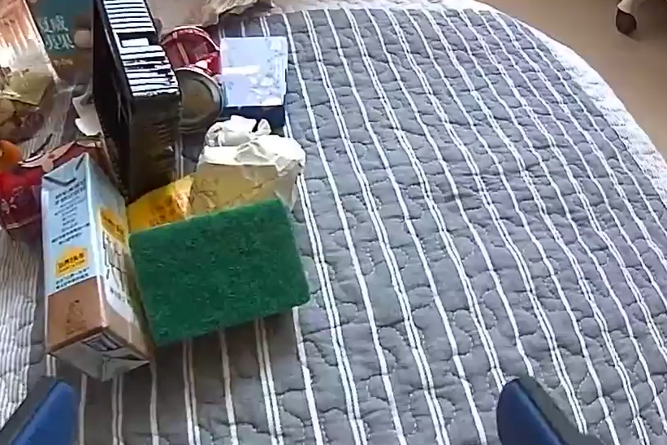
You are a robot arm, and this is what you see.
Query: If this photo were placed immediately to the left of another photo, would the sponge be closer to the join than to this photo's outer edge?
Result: No.
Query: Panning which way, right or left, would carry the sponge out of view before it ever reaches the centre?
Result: Right.
